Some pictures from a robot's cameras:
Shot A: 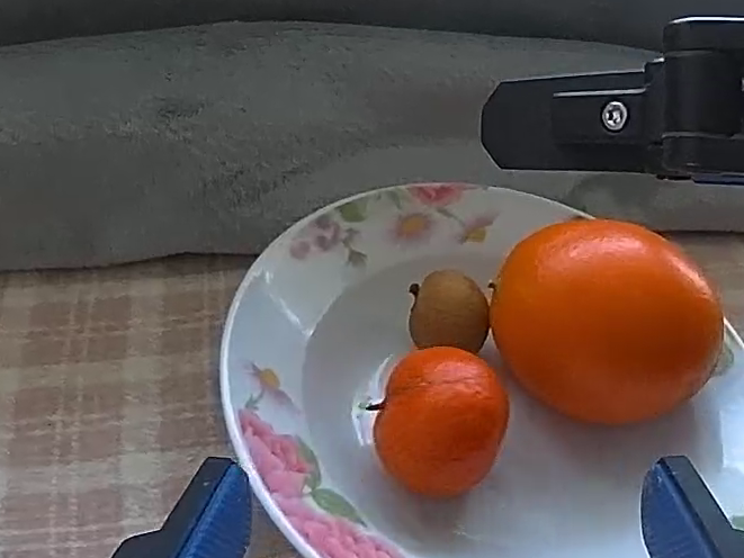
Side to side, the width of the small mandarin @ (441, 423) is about 0.03 m.
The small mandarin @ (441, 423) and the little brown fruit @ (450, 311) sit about 0.05 m from each other.
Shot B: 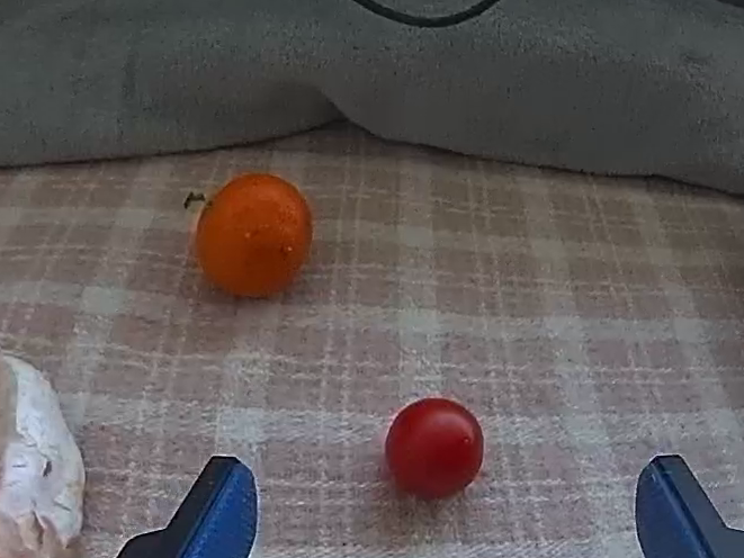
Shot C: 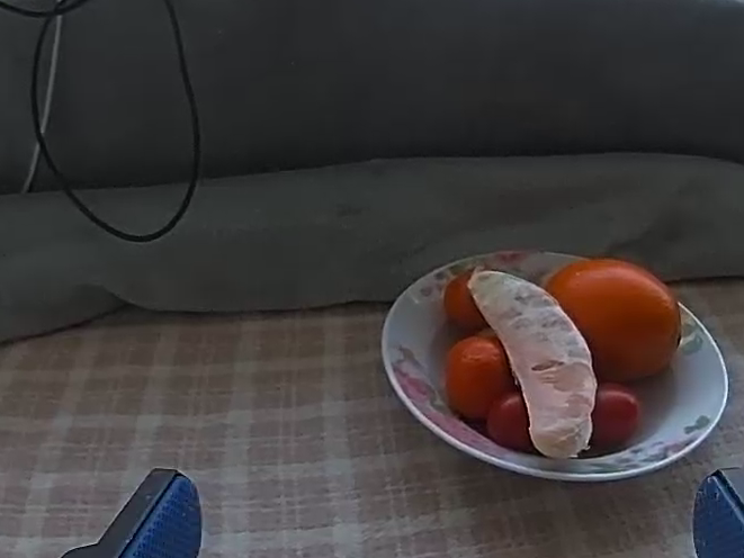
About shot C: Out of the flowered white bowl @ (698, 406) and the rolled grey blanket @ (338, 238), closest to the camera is the flowered white bowl.
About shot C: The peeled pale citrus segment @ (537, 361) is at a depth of 0.31 m.
